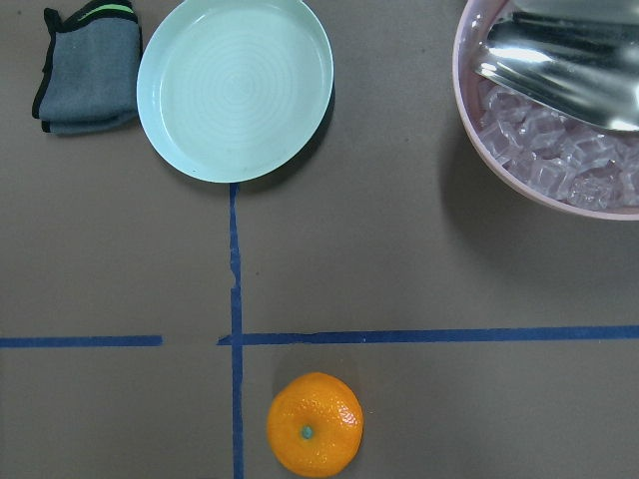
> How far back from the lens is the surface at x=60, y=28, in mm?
~466 mm
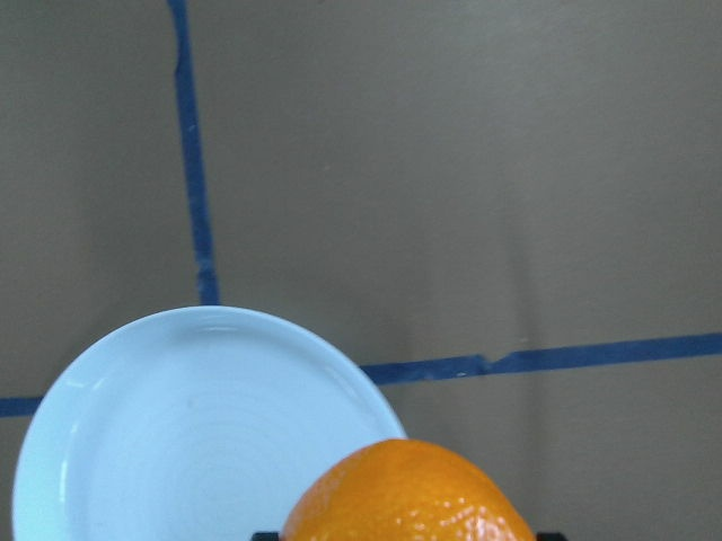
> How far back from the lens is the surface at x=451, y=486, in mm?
~144 mm
